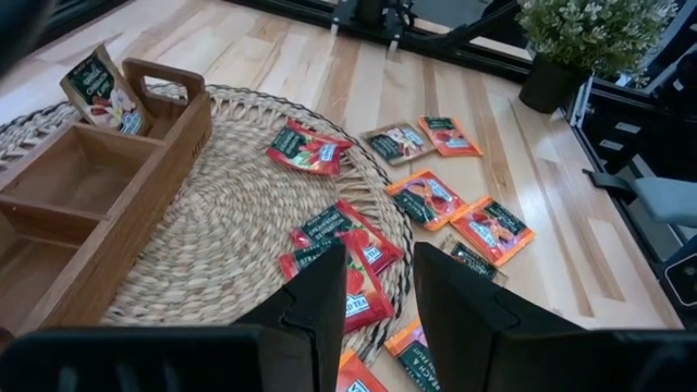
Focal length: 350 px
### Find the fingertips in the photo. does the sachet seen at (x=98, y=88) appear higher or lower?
higher

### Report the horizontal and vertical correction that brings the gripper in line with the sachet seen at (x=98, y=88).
8.2 inches left / 1.7 inches up

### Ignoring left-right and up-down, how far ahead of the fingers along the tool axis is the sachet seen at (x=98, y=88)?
7.4 inches

